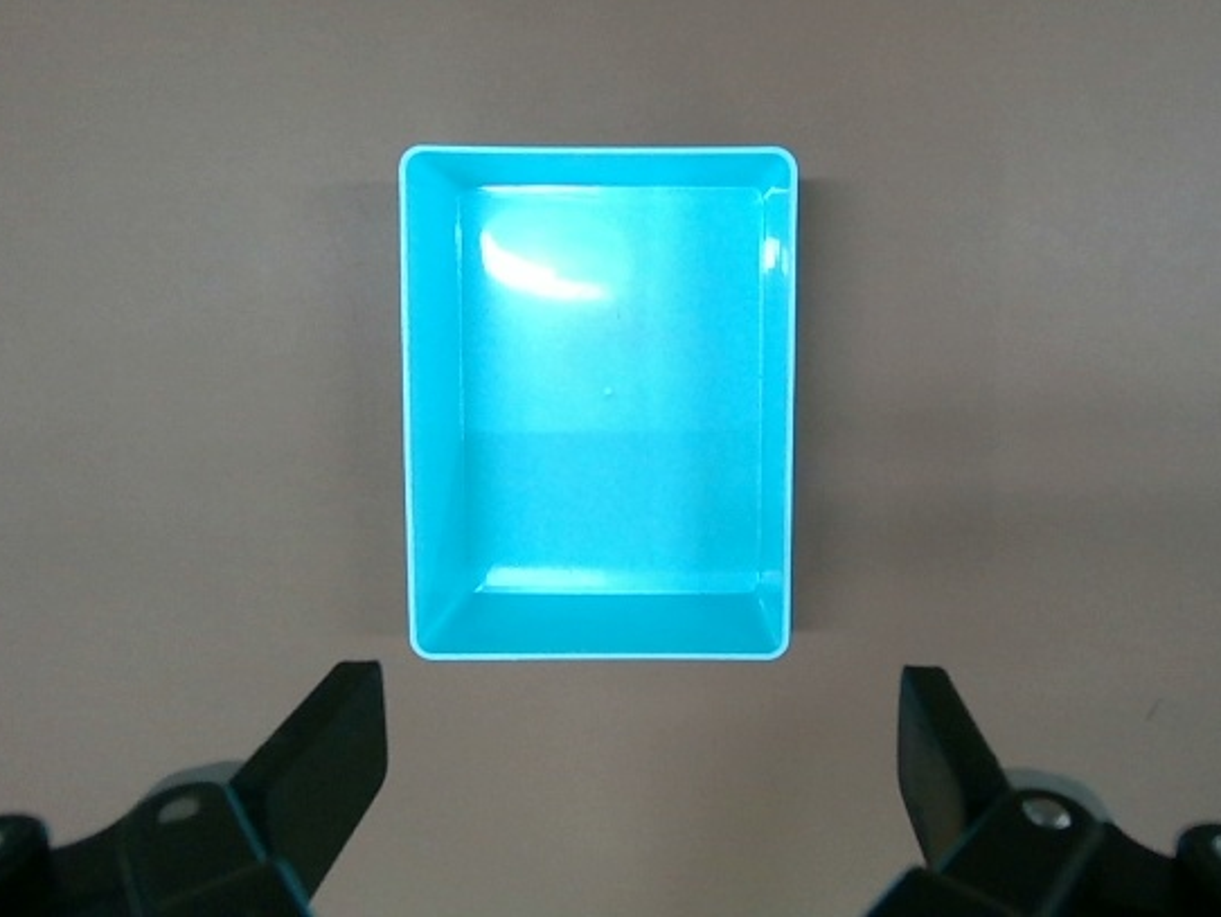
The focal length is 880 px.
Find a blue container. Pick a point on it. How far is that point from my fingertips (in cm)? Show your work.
Where the fingertips would meet: at (641, 716), depth ≈ 16.4 cm
Blue container: at (598, 399), depth ≈ 64.1 cm
Ahead = object depth - fingertip depth = 64.1 - 16.4 = 47.7 cm
Right of the fingertips ≈ -6.2 cm
Down from the fingertips ≈ -5.2 cm
Straight-line distance = √(ahead² + right² + down²) = √(47.7² + (-6.2)² + (-5.2)²) = 48.4 cm
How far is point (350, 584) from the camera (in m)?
0.65
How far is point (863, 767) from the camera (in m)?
0.67
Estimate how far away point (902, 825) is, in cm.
67.5
